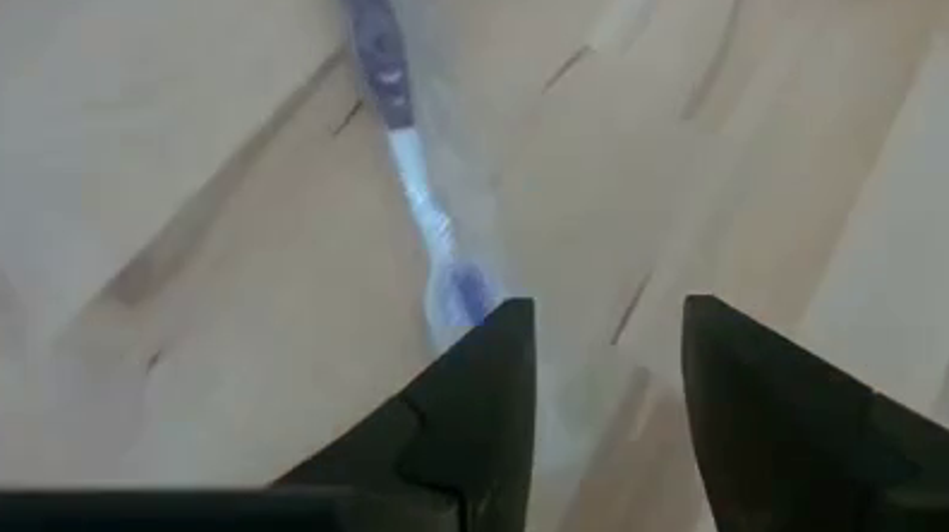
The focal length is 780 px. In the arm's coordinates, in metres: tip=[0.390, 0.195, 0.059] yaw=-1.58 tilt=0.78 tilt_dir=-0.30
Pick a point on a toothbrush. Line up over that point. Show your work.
Toothbrush: pixel (458, 288)
Spot straight below the gripper: (508, 391)
Offset right in the image: about -0.012 m
Offset up in the image: about 0.022 m
Image right, in the arm's axes = (cos(yaw), sin(yaw)) = (cos(-1.58), sin(-1.58)) = (-0.009, -1.000)
Image up, in the arm's axes = (-sin(yaw), cos(yaw)) = (1.000, -0.009)
Move = offset right * image right + offset up * image up = -0.012 * (-0.009, -1.000) + 0.022 * (1.000, -0.009) = (0.022, 0.012) m
Target = tip + move = (0.390, 0.195) + (0.022, 0.012) = (0.412, 0.207) m
Length of the move = sqrt(0.022^2 + 0.012^2) = 0.025 m
Lined up already (within 0.02 m)? 0.025 >= 0.02, so no
